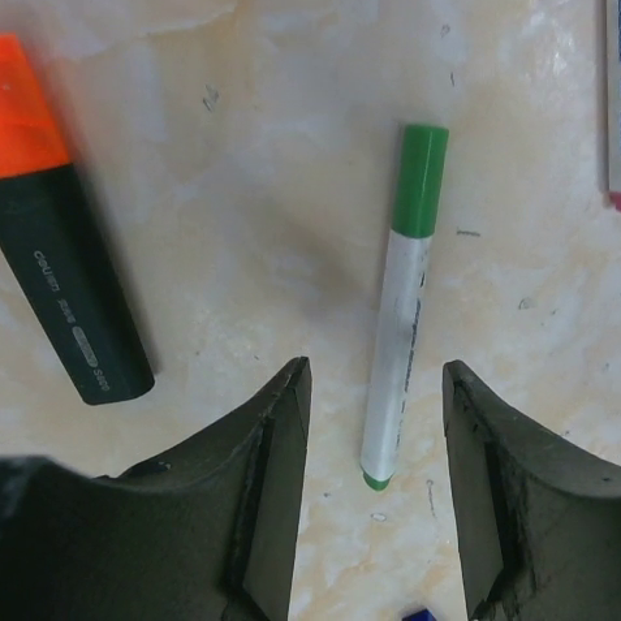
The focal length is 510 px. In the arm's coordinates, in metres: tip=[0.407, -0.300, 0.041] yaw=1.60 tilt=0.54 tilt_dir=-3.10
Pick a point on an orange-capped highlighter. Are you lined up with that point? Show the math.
Orange-capped highlighter: pixel (9, 146)
Where the gripper would land: (380, 351)
Error right in the image ≈ -0.094 m
Error up in the image ≈ 0.065 m
Image right, in the arm's axes = (cos(yaw), sin(yaw)) = (cos(1.60), sin(1.60)) = (-0.029, 1.000)
Image up, in the arm's axes = (-sin(yaw), cos(yaw)) = (-1.000, -0.029)
Move = error right * image right + error up * image up = -0.094 * (-0.029, 1.000) + 0.065 * (-1.000, -0.029) = (-0.062, -0.096) m
New position = tip + move = (0.407, -0.300) + (-0.062, -0.096) = (0.345, -0.396) m
Distance to move = sqrt((-0.062)^2 + (-0.096)^2) = 0.114 m
Lined up (within 0.02 m)? 0.114 >= 0.02, so no
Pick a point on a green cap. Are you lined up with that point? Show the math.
Green cap: pixel (419, 168)
Where the gripper would land: (380, 351)
Error right in the image ≈ 0.011 m
Error up in the image ≈ 0.058 m
Image right, in the arm's axes = (cos(yaw), sin(yaw)) = (cos(1.60), sin(1.60)) = (-0.029, 1.000)
Image up, in the arm's axes = (-sin(yaw), cos(yaw)) = (-1.000, -0.029)
Move = error right * image right + error up * image up = 0.011 * (-0.029, 1.000) + 0.058 * (-1.000, -0.029) = (-0.058, 0.009) m
New position = tip + move = (0.407, -0.300) + (-0.058, 0.009) = (0.349, -0.291) m
Distance to move = sqrt((-0.058)^2 + 0.009^2) = 0.059 m
Lined up (within 0.02 m)? 0.059 >= 0.02, so no
